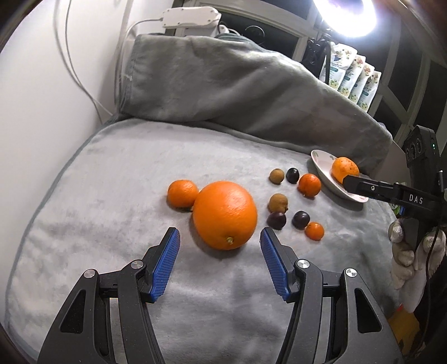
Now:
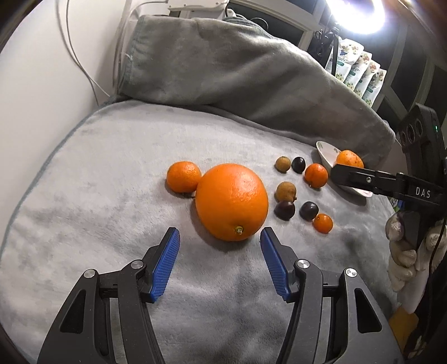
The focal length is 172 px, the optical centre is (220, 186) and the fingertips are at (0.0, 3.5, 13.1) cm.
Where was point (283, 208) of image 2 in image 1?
[275, 219]
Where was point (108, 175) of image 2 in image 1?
[115, 192]
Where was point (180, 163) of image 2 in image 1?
[178, 181]
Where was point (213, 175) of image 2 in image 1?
[207, 192]
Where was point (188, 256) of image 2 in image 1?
[187, 262]
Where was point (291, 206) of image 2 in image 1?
[282, 217]
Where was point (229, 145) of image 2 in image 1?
[225, 160]
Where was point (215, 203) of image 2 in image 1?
[208, 218]
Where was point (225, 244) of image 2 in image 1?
[220, 252]
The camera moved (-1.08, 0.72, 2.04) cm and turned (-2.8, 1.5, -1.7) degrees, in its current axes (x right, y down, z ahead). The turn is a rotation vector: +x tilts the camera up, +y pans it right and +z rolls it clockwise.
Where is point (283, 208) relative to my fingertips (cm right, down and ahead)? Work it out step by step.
Match in image 1: (275, 219)
Lens distortion: too large to triangulate
Depth by eye ≈ 18.5 cm
Right of the camera ≈ 7.2 cm
Down from the camera ≈ 2.6 cm
Offset = (right, down, depth) - fingertips = (7.2, 2.6, 18.5) - (0.0, 3.5, 13.1) = (7.2, -0.9, 5.4) cm
Would closing now pinch that exact spot? no
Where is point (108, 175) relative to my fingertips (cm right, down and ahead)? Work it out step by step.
Match in image 1: (115, 192)
Lens distortion: too large to triangulate
Depth by eye ≈ 15.9 cm
Right of the camera ≈ -12.2 cm
Down from the camera ≈ -1.2 cm
Offset = (right, down, depth) - fingertips = (-12.2, -1.2, 15.9) - (0.0, 3.5, 13.1) = (-12.2, -4.7, 2.8) cm
Would closing now pinch that exact spot? no
